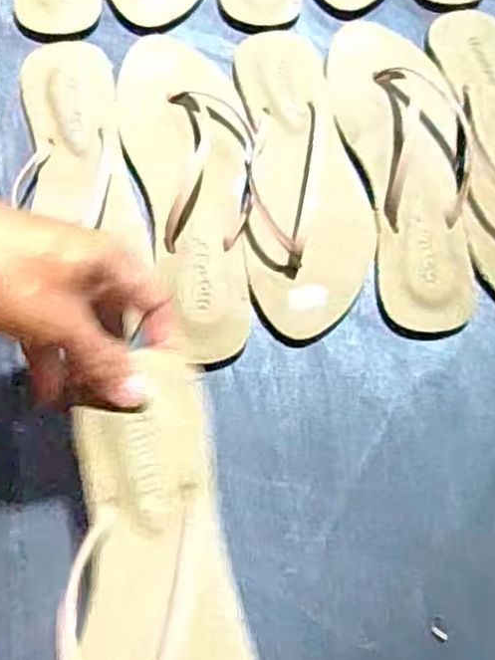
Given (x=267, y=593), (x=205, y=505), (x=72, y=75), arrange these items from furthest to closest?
(x=72, y=75)
(x=267, y=593)
(x=205, y=505)

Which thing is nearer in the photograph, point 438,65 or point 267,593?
point 267,593

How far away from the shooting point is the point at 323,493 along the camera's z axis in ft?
1.572

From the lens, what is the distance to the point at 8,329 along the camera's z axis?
0.327 meters

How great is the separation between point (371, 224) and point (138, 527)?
265 mm

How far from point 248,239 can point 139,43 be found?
0.585 feet

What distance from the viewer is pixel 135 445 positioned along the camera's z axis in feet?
1.226

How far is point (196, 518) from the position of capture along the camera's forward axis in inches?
14.43

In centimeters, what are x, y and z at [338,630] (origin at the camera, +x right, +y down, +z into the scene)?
(5.5, 18.1, 46.4)

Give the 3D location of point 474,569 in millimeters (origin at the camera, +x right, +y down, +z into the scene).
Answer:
(143, 150, 482)

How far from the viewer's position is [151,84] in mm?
513

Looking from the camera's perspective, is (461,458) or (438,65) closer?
(461,458)

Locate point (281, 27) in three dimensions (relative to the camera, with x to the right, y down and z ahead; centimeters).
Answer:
(2.7, -24.0, 54.2)

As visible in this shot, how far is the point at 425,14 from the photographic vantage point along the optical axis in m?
0.560

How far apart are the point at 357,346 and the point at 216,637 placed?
0.219m

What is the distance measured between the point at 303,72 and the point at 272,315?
0.632 ft

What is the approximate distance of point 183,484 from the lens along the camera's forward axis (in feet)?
1.223

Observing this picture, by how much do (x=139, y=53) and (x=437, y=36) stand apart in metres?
0.238

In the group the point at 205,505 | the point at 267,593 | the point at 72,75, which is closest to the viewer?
the point at 205,505

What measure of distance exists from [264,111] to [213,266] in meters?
0.128

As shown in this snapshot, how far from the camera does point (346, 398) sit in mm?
494

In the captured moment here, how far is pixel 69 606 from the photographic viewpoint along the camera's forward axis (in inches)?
12.97

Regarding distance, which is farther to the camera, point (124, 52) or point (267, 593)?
point (124, 52)
